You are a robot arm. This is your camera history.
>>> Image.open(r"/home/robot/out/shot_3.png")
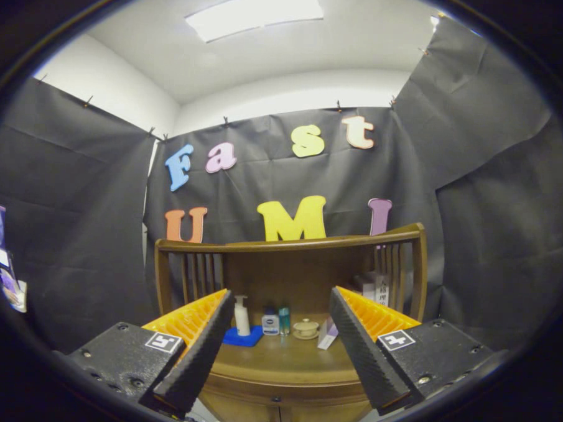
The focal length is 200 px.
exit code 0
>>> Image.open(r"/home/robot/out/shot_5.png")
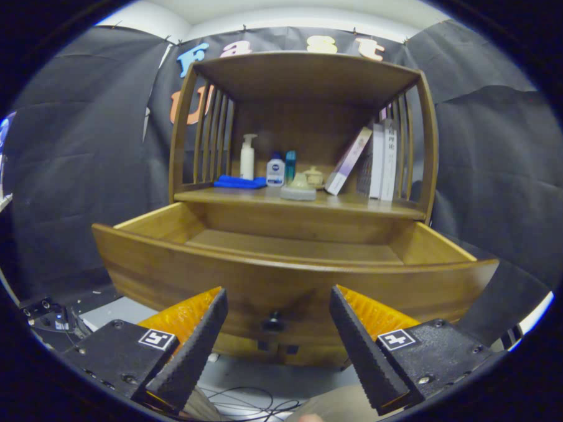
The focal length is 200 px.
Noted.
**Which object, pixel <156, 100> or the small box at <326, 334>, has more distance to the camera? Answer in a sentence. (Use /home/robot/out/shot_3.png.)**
Of pixel <156, 100> and the small box at <326, 334>, the more remote from the camera is pixel <156, 100>.

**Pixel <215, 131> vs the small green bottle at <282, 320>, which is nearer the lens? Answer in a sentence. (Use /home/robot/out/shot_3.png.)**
Comparing pixel <215, 131> and the small green bottle at <282, 320>, the smaller distance from the camera belongs to the small green bottle at <282, 320>.

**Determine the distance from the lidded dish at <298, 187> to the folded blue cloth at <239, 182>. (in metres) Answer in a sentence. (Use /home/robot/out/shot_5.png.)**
Measured point to point, the lidded dish at <298, 187> and the folded blue cloth at <239, 182> are 0.242 m apart.

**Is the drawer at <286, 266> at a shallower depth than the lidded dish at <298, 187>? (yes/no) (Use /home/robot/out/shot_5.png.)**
Yes

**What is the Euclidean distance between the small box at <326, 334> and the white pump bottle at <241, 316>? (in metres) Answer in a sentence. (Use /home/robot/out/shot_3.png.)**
The estimated distance from the white pump bottle at <241, 316> to the small box at <326, 334> is 0.276 m.

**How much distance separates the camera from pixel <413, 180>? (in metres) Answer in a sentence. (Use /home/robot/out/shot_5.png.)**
The camera is separated from pixel <413, 180> by 0.893 m.

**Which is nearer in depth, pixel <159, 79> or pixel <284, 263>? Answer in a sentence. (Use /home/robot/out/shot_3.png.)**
Of pixel <159, 79> and pixel <284, 263>, nearest the camera position is pixel <284, 263>.

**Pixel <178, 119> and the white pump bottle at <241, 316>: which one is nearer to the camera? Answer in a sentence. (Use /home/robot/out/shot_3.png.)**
Of pixel <178, 119> and the white pump bottle at <241, 316>, the shallower in depth is the white pump bottle at <241, 316>.

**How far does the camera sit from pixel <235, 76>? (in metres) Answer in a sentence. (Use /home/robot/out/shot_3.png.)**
The depth at pixel <235, 76> is 1.989 m.

